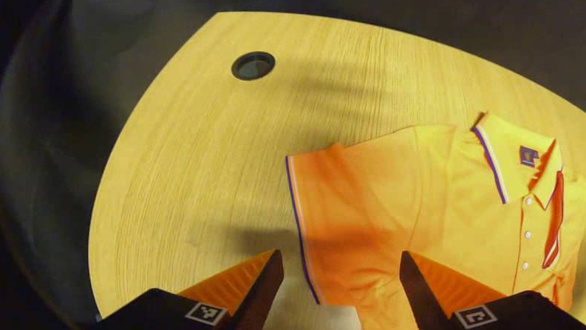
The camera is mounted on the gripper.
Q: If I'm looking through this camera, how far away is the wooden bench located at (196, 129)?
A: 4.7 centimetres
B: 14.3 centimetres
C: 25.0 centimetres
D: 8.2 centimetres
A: C
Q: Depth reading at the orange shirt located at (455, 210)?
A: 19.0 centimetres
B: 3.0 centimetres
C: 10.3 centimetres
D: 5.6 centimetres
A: A
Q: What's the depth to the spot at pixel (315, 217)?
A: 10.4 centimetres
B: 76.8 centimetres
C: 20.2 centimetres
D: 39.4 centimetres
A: C
